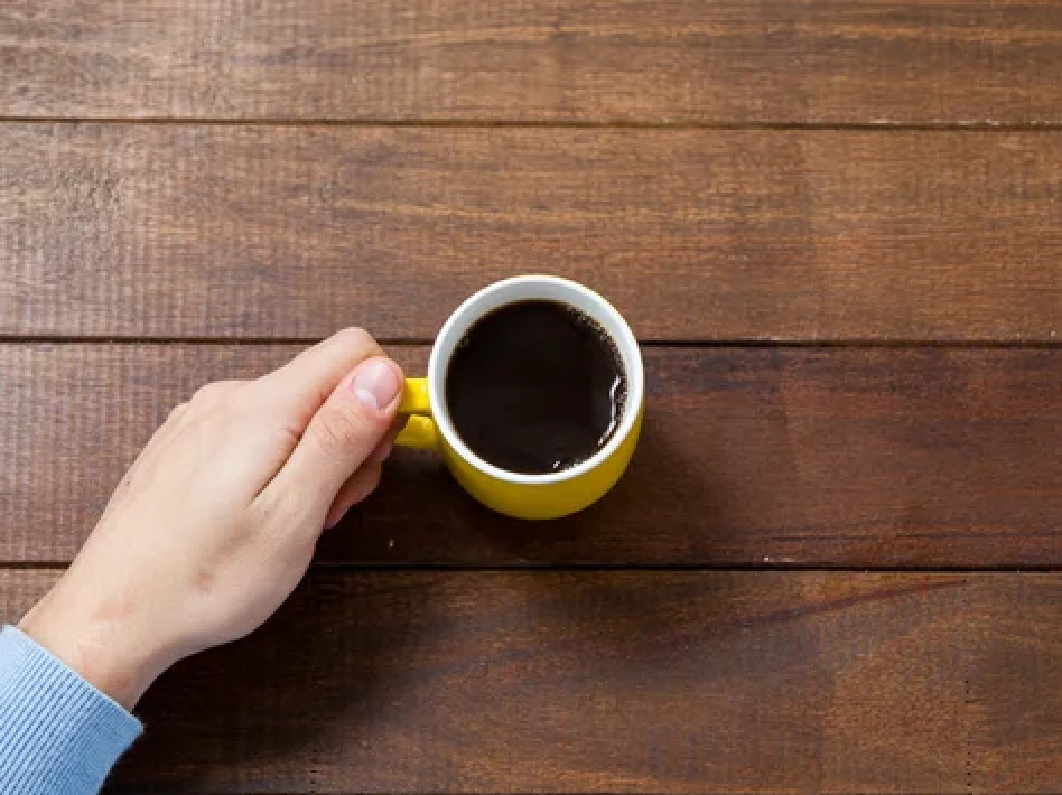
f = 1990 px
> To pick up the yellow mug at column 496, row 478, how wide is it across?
10 centimetres
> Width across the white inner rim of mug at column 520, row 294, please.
8 centimetres
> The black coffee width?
7 centimetres
